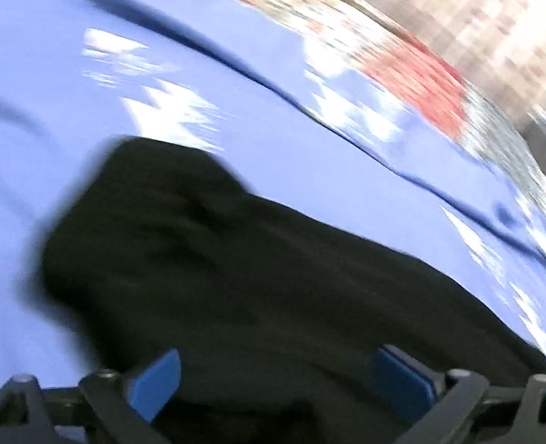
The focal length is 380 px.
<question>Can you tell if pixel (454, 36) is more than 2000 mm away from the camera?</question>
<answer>No</answer>
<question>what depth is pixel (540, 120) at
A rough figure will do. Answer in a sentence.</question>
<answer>The depth of pixel (540, 120) is 1237 mm.</answer>
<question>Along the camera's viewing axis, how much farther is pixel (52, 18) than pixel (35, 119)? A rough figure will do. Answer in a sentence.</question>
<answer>From the camera, pixel (52, 18) is more distant than pixel (35, 119) by 135 mm.</answer>
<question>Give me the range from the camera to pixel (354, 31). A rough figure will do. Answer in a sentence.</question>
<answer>In camera coordinates, pixel (354, 31) has a depth of 675 mm.</answer>
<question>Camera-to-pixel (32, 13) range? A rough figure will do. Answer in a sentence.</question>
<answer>The camera's distance to pixel (32, 13) comes out to 383 mm.</answer>
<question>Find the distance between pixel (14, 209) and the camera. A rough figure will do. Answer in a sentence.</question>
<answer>The depth of pixel (14, 209) is 206 mm.</answer>
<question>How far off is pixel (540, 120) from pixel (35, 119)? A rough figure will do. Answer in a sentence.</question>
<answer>Pixel (35, 119) and pixel (540, 120) sit about 1640 mm from each other.</answer>
